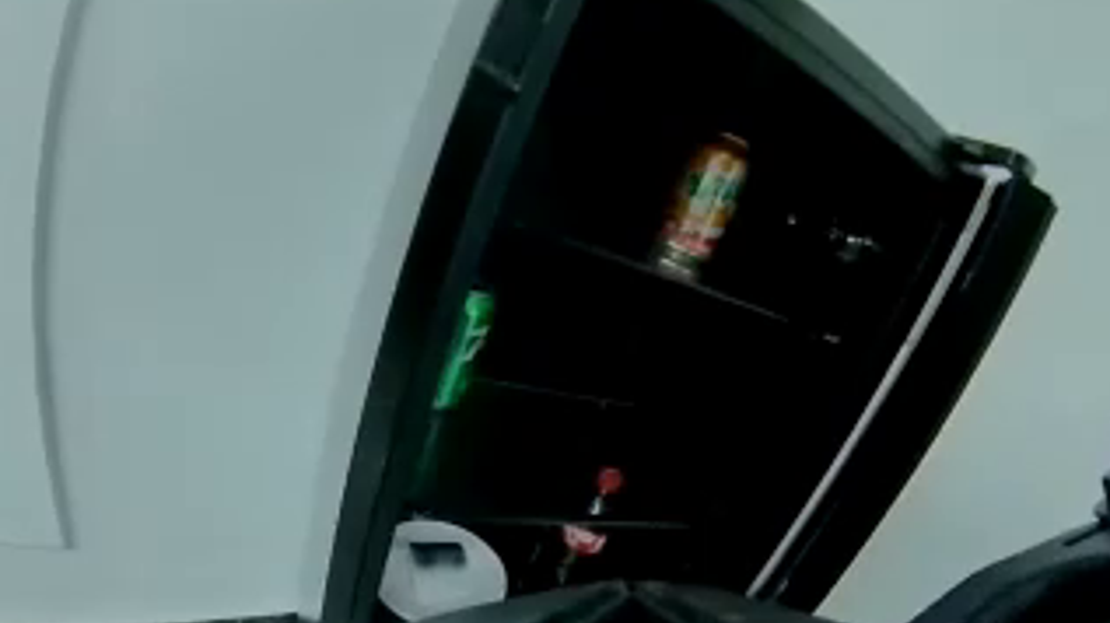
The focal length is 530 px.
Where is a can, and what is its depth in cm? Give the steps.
Position in the image: (702, 211)
Opposite edges: (675, 275), (733, 133)
Apparent span = √((733 − 675)² + (275 − 133)²) = 153 px
Physical span ≈ 13.3 cm
Distance = focal length × physical span ÷ apparent span = 530 × 13.3 ÷ 153 = 46.1 cm
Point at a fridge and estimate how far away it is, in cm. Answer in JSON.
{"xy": [600, 404], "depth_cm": 60.4}
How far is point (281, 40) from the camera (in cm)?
39.4
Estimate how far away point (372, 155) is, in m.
0.474
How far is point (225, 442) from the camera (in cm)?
52.6
